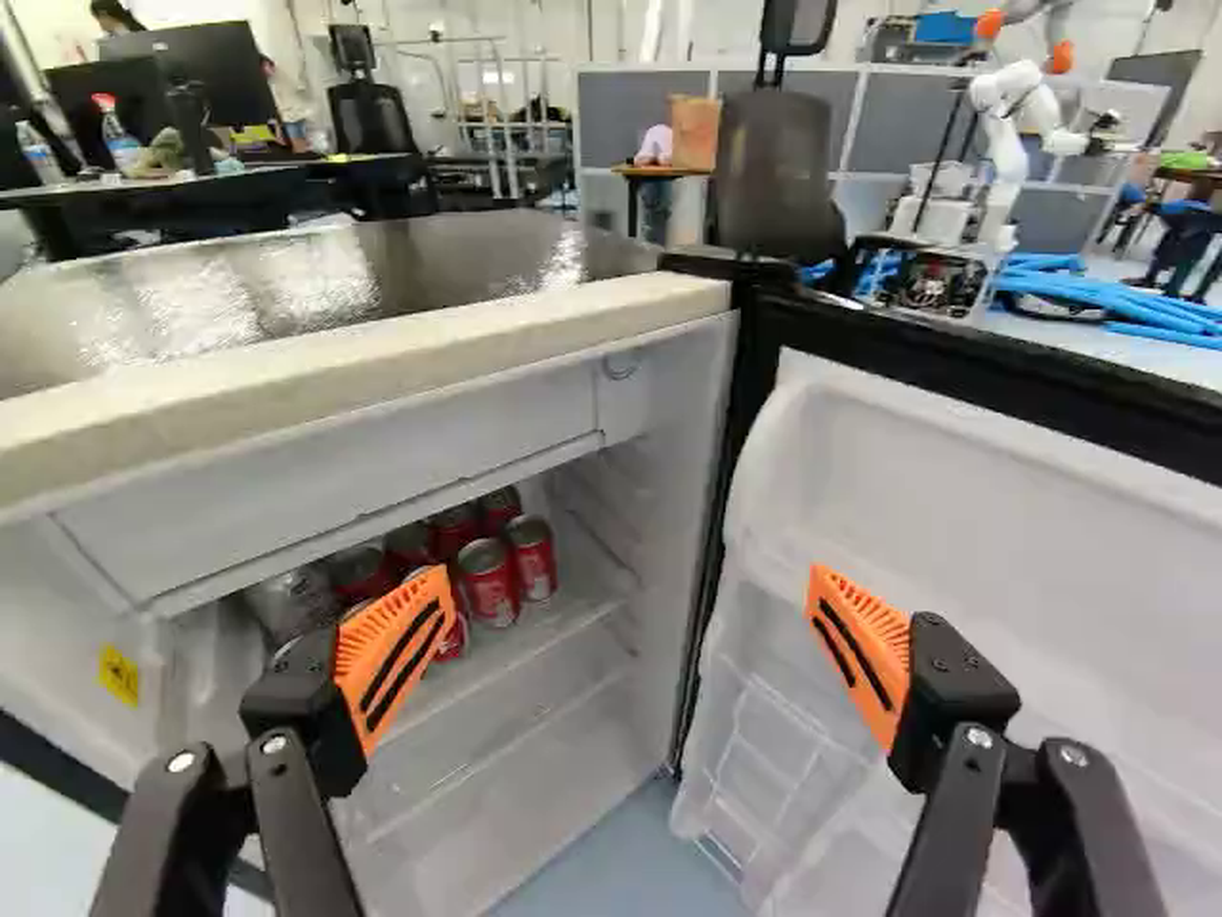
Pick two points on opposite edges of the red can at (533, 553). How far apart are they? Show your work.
Real span ≈ 11.1 cm
Endpoints: (524, 515), (545, 601)
Apparent span = √((545 - 524)² + (601 - 515)²) = 89 px
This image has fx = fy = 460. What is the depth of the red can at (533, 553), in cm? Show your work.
Distance = focal length · real span / apparent span = 460 · 11.1 / 89 = 57.4 cm
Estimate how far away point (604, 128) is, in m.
2.897
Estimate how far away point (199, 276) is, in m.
0.288
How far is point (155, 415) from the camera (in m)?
0.161
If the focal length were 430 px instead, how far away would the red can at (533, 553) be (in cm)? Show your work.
Distance = focal length · real span / apparent span = 430 · 11.1 / 89 = 53.6 cm
